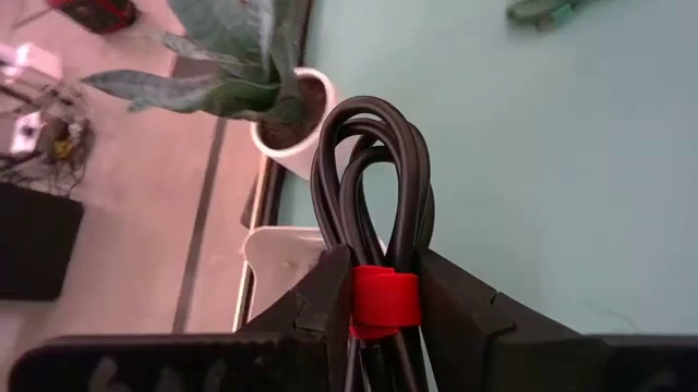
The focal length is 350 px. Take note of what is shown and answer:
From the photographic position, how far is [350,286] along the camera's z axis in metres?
0.09

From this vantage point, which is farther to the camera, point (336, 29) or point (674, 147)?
point (336, 29)

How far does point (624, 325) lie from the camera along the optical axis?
231mm

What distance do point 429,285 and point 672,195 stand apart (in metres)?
0.26

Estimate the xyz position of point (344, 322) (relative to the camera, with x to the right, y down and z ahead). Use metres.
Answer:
(-0.002, 0.028, 0.079)

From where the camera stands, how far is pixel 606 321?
0.772ft

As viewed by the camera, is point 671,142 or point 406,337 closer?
point 406,337

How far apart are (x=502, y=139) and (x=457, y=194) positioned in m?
0.06

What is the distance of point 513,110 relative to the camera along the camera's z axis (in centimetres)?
31.1

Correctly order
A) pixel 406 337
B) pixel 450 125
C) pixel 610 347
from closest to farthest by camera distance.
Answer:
1. pixel 610 347
2. pixel 406 337
3. pixel 450 125

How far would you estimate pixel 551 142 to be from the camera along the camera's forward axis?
0.29 meters

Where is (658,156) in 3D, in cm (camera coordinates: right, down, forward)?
(22.3, -3.2, 25.4)

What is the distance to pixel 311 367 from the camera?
4.8 centimetres

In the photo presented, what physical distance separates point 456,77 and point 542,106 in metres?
0.09

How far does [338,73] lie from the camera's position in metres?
0.41

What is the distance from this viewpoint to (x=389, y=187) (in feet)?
1.12

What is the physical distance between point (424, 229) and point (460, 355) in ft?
0.15

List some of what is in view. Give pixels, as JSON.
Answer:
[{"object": "red band", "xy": [384, 296]}]
